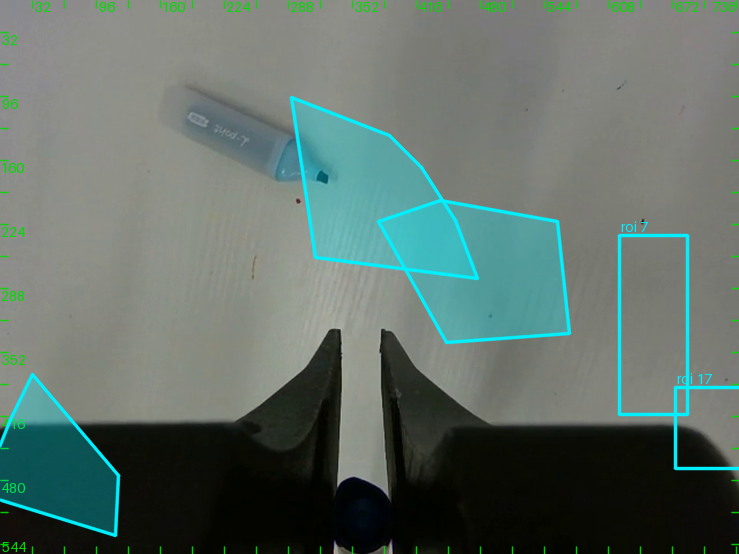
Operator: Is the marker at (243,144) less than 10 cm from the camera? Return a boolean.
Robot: false
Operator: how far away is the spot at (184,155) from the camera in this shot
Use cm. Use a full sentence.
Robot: Measured from the camera, the spot at (184,155) is 25.2 cm away.
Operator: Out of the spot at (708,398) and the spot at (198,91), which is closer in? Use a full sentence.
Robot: In the comparison between the spot at (708,398) and the spot at (198,91), the closer to the camera is the spot at (708,398).
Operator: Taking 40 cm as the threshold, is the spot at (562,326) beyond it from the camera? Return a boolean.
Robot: false
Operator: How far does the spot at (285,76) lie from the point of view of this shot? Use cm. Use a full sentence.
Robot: From where the picture was taken, the spot at (285,76) is about 22.9 cm away.
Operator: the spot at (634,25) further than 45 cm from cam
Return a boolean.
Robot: false
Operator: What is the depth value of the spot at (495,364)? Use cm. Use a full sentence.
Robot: The image puts the spot at (495,364) at a depth of 21.8 cm.
